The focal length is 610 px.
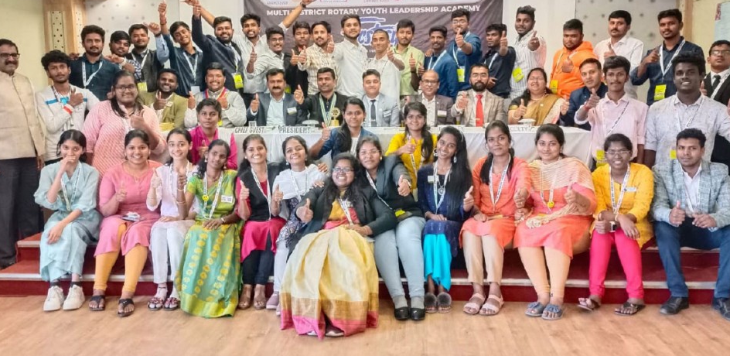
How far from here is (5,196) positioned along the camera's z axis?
435 cm

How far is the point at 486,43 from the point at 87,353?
5.83 metres

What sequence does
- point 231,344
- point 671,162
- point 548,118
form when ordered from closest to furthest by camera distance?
point 231,344 → point 671,162 → point 548,118

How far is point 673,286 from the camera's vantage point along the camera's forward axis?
3.51 m

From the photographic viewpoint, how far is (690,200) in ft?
11.9

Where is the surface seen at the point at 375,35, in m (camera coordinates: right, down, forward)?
(0.09, -1.21, 5.17)

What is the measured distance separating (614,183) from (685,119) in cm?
75

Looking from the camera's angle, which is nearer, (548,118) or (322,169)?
(322,169)

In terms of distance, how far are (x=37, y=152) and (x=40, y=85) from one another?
11.8ft

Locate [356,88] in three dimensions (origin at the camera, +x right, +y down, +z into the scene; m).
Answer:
(-0.08, -0.79, 5.36)

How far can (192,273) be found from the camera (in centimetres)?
358

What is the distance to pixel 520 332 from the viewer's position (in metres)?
3.25

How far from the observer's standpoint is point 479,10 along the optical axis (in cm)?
750

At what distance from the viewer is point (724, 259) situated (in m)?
3.48

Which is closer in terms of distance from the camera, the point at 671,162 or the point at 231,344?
the point at 231,344

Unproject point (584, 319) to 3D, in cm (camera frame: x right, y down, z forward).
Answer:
(123, 79, 341)

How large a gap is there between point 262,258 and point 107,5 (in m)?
5.55

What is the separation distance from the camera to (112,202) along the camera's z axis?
3.87 m

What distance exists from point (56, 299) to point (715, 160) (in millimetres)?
4474

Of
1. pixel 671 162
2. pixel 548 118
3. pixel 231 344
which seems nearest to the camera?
pixel 231 344

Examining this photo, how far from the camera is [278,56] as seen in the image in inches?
213

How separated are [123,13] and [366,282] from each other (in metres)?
6.10
